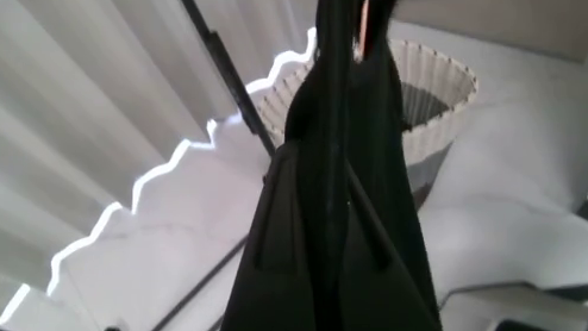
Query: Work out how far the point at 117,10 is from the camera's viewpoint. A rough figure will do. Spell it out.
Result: One hundred twenty centimetres.
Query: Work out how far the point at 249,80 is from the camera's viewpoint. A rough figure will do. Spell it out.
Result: One hundred seventy-six centimetres.
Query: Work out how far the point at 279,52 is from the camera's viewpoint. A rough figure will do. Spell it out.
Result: One hundred eighty-one centimetres.
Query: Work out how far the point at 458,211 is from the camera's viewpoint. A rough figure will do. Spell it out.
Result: One hundred twenty-one centimetres.
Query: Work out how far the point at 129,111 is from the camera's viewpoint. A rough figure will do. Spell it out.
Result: One hundred forty-two centimetres.
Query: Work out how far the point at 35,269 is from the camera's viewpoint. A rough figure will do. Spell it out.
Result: One hundred forty-five centimetres.
